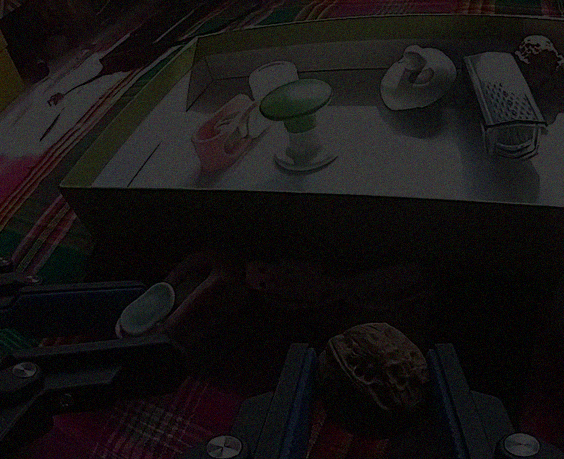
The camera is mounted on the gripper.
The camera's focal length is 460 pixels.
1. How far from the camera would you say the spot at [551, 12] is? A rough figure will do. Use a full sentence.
The image puts the spot at [551, 12] at a depth of 276 millimeters.
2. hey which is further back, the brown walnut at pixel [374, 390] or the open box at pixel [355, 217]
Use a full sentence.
Depth comparison of the brown walnut at pixel [374, 390] and the open box at pixel [355, 217]: the farther is the open box.
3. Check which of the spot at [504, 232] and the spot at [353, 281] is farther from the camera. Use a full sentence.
Looking at the spot at [504, 232] and the spot at [353, 281], the one further back is the spot at [353, 281].
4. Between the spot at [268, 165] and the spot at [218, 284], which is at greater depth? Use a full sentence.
Out of the spot at [268, 165] and the spot at [218, 284], the one further from the camera is the spot at [268, 165].
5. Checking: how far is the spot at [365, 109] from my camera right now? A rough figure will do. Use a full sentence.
The spot at [365, 109] lies at roughly 234 millimeters from the camera.
